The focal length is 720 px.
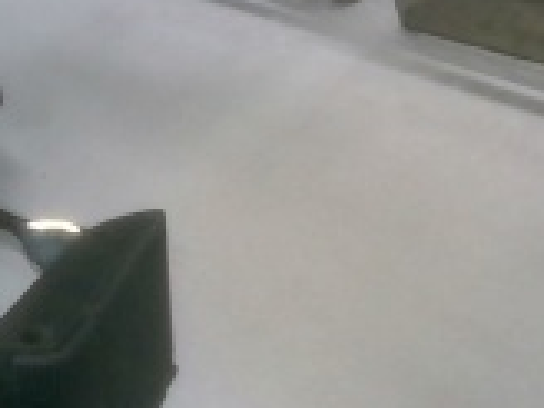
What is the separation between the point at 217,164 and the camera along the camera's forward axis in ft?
0.968

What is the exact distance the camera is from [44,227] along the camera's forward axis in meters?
0.293

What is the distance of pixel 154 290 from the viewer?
0.300 feet

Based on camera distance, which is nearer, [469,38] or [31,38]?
[469,38]

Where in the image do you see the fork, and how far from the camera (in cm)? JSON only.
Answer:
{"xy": [4, 217], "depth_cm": 30.8}

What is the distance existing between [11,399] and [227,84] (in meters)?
0.277

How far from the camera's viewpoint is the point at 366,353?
0.210 metres

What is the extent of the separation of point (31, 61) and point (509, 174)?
0.280m

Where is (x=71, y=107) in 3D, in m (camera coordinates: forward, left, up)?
(0.362, 0.098, 0.047)

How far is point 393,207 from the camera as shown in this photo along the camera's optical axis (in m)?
0.248

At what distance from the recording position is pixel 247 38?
35.8 centimetres

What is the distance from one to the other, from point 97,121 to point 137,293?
27.2 cm

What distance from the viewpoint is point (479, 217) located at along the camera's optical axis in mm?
233

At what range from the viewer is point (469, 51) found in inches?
11.61

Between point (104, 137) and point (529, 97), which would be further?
point (104, 137)

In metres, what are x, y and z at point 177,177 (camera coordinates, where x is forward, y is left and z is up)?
(0.297, 0.038, 0.011)

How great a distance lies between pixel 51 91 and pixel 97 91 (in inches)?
1.20

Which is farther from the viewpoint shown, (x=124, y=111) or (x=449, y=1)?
(x=124, y=111)
